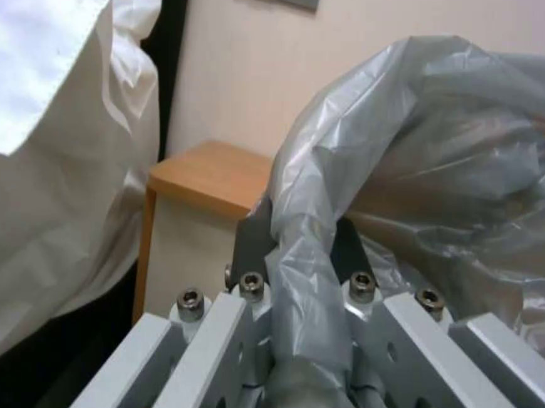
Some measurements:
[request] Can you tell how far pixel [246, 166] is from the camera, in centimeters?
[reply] I'd say 53.2 cm.
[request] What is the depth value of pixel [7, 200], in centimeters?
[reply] Somewhere near 18.0 cm.
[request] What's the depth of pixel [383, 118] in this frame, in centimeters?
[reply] That's 11.6 cm.
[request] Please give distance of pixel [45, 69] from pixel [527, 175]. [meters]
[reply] About 0.184 m, straight-line.
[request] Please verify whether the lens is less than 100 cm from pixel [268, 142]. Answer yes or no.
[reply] yes
